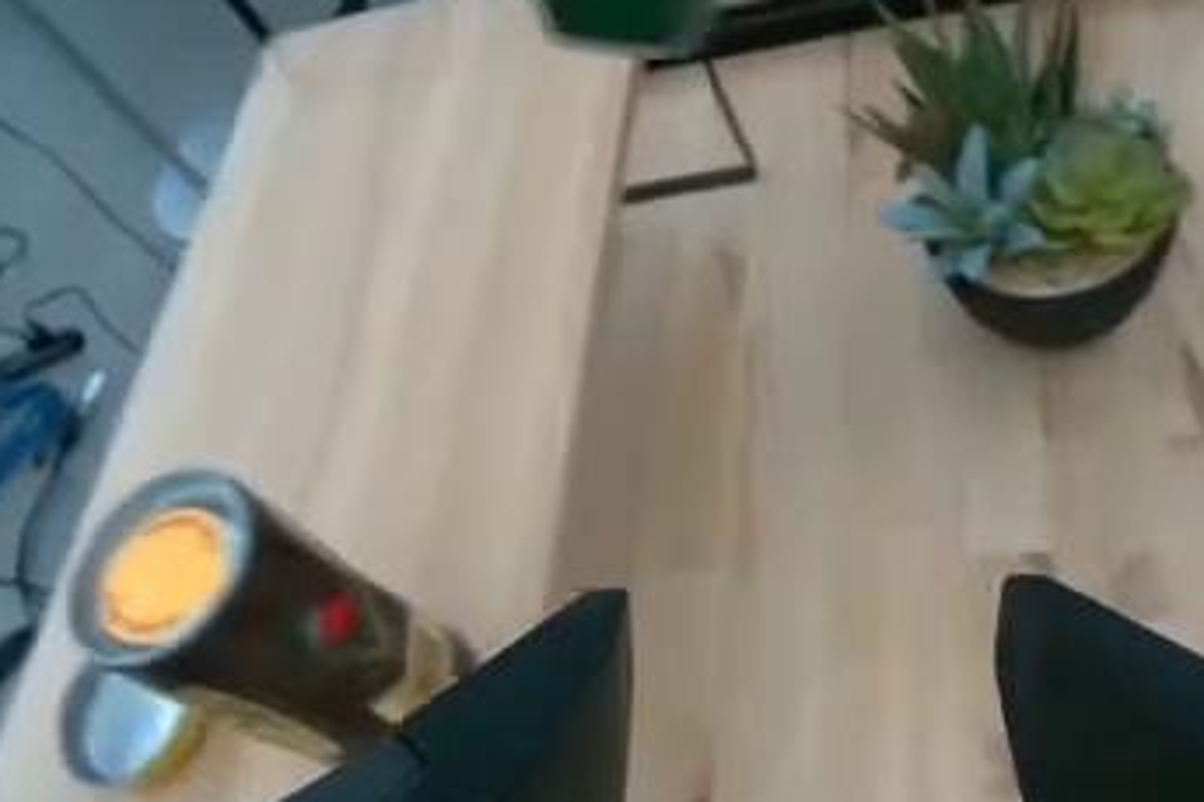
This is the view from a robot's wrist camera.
Verify: width of the yellow lid located at (162,576) > 0.02 m? True or false?
=> True
How far is the small round tin located at (131,733) to the yellow lid located at (162,576) (meters)? Just the number.
=> 0.129
camera to the yellow lid located at (162,576) distance pls
I need it in meters. Just the number.
=> 0.246
distance camera the small round tin located at (131,733)
I need it in meters. Just the number.
=> 0.345
